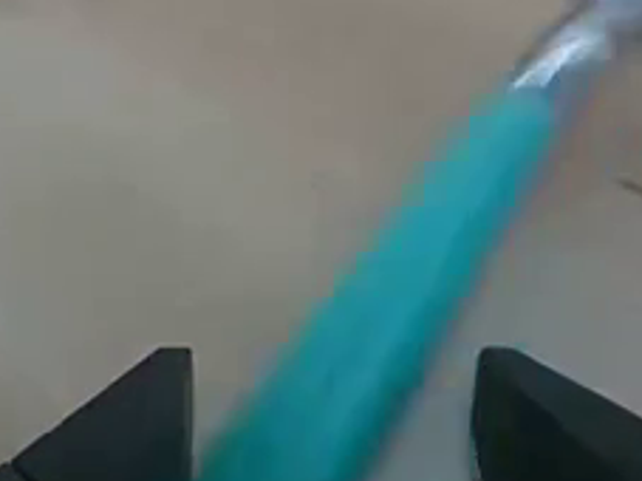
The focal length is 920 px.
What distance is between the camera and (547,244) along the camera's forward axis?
0.127 meters

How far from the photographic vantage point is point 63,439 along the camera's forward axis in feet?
0.255

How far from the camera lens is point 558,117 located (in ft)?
0.443

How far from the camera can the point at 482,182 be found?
0.424ft

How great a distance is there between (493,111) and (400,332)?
1.45 inches

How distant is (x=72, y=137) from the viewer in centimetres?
13.9

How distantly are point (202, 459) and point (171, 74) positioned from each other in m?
0.061

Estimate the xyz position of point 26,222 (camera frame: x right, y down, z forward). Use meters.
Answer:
(-0.044, -0.003, 0.133)

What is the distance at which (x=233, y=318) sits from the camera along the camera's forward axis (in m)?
0.125

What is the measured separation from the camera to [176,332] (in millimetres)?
124

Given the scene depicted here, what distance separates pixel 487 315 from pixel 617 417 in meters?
0.036

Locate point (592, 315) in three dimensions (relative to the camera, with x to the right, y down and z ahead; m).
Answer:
(0.035, 0.010, 0.122)

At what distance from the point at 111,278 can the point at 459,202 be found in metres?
0.050

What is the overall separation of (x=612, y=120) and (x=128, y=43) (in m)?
0.075

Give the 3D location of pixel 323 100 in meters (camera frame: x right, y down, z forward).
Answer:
(0.000, -0.021, 0.139)

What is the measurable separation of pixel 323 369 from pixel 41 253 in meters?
0.045

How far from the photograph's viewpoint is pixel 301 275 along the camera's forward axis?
0.416 ft

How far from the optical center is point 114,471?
0.236 feet
